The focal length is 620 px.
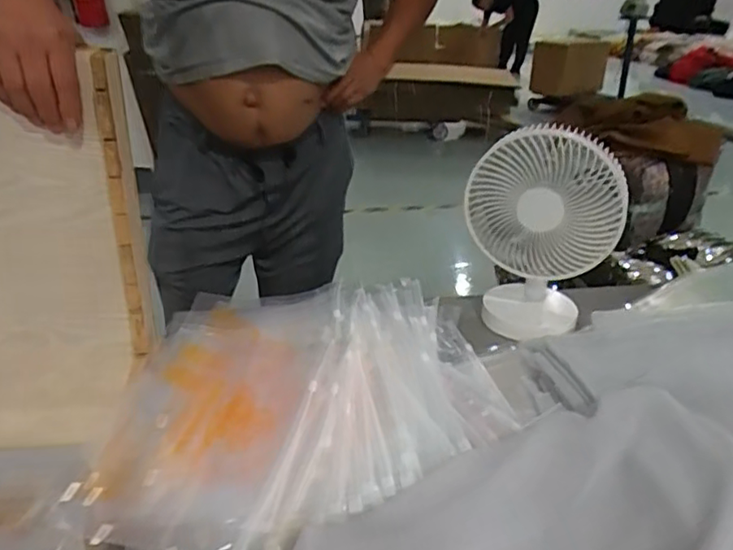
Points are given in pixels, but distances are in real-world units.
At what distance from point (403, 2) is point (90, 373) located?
816 mm

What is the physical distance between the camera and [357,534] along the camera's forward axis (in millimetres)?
479

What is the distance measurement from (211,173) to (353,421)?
638 millimetres

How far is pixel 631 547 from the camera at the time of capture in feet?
1.597

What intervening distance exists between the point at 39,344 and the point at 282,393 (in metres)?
0.331

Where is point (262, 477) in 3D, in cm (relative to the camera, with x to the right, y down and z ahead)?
(-9.2, 18.0, 55.5)

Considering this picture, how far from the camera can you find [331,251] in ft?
4.172

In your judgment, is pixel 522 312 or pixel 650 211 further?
pixel 650 211

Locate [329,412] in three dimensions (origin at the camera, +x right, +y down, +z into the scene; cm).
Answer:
(-3.7, 13.8, 62.9)

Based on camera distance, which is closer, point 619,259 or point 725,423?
point 725,423

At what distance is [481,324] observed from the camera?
2.627 feet

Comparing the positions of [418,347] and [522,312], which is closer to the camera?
[418,347]

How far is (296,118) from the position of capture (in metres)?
1.053

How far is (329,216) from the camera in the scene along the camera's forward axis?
3.900 feet

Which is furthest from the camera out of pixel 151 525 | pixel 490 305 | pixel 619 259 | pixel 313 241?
pixel 313 241

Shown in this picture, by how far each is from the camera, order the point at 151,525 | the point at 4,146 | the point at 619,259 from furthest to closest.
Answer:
the point at 619,259 → the point at 4,146 → the point at 151,525

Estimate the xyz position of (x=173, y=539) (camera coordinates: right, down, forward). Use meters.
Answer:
(-0.155, 0.213, 0.502)

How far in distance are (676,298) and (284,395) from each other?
1.725 feet

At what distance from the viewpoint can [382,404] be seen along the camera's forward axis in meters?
0.632

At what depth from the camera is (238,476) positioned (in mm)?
561

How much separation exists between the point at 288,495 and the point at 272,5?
0.588 m

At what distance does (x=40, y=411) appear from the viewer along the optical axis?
0.801 meters

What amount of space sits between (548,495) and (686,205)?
2.573 feet
